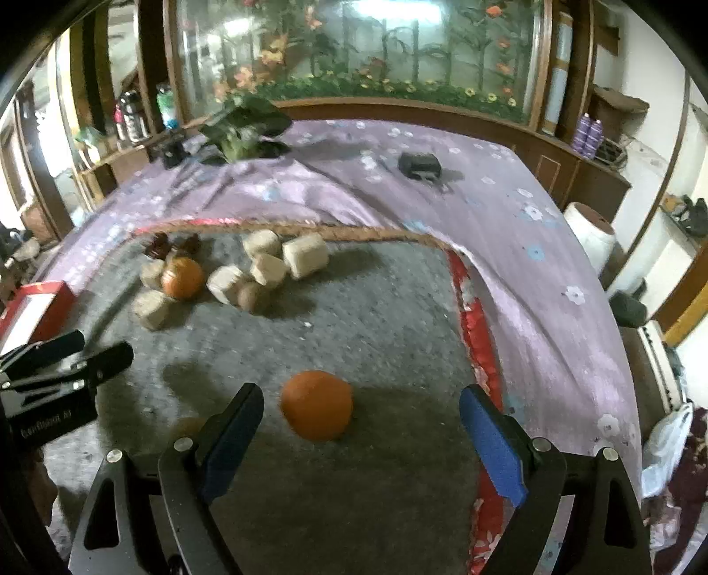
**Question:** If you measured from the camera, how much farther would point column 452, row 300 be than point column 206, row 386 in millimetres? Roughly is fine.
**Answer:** approximately 35 millimeters

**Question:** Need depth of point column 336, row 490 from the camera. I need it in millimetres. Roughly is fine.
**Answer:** approximately 114 millimeters

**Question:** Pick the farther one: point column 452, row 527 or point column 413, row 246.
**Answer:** point column 413, row 246

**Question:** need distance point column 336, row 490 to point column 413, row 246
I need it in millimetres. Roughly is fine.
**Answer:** approximately 178 millimeters

